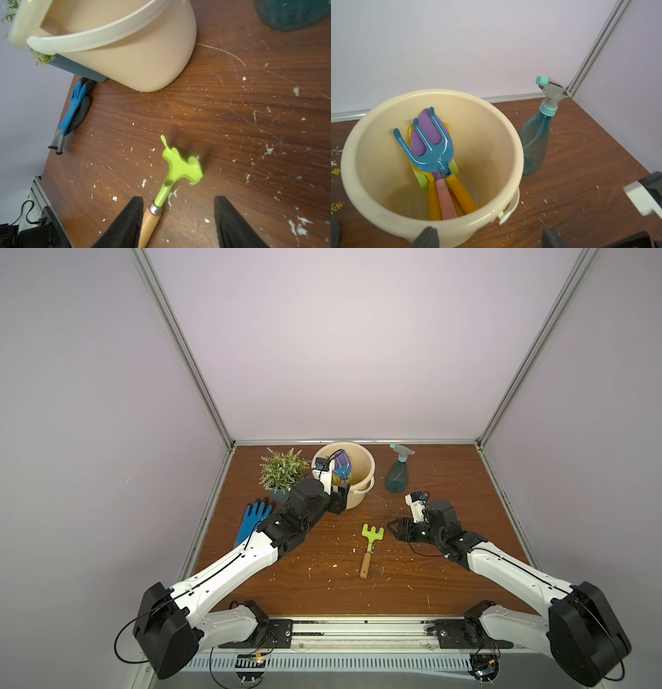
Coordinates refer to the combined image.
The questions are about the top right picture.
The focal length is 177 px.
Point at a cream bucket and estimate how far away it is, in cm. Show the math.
Location: (366, 172)
Edges: (345, 142), (516, 189)
Size in the image = √((516 - 345)² + (189 - 142)²) = 177 px
Physical size ≈ 19.6 cm
Depth = focal length × physical size / size in the image = 177 × 19.6 / 177 = 19.6 cm
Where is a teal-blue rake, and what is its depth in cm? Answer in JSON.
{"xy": [431, 159], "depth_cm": 28.8}
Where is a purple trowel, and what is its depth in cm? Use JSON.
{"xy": [427, 124], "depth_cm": 29.2}
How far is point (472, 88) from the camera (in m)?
0.595
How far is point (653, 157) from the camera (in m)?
0.562
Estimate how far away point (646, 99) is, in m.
0.565
